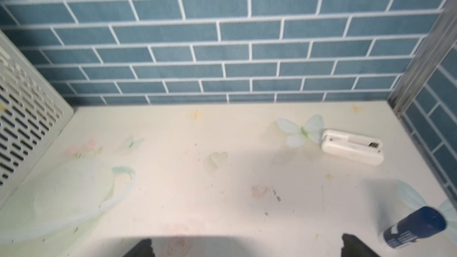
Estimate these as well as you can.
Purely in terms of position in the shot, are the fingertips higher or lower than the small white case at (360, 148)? Lower.
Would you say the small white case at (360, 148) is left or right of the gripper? Right.
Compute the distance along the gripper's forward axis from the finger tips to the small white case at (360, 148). 23.7 centimetres.
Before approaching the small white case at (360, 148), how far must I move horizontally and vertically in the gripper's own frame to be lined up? 21.3 centimetres right and 8.9 centimetres down.
